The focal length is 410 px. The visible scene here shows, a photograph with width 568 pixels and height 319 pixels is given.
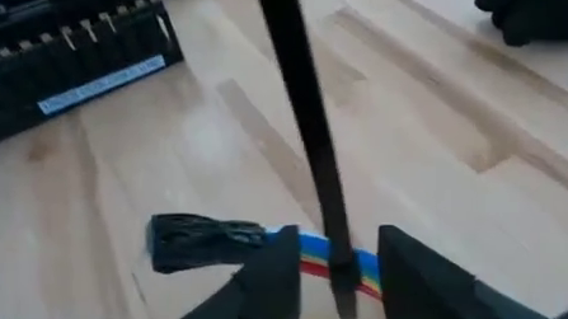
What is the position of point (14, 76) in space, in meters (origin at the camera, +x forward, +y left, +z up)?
(0.275, 0.174, 0.053)

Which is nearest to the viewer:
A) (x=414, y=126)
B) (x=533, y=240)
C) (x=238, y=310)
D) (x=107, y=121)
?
(x=238, y=310)

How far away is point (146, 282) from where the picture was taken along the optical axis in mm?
199

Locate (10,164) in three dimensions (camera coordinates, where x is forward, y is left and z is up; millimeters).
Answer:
(278, 179, -4)

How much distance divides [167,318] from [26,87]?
194 mm

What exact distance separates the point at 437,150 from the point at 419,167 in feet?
0.054

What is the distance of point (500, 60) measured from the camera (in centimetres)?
26.8

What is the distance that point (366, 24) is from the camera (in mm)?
324

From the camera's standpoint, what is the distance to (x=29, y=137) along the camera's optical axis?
11.58 inches

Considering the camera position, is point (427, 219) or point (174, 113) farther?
point (174, 113)

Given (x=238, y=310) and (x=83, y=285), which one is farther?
(x=83, y=285)

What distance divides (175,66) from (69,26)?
75mm

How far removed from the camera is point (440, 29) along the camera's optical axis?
0.992 ft

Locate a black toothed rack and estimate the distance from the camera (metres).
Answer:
[33, 69], 0.278 metres

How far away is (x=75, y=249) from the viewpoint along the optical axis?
8.67 inches

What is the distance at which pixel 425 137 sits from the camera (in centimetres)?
23.3

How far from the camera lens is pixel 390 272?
91mm

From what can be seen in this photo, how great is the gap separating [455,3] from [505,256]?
227 mm

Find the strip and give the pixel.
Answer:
(305, 115)
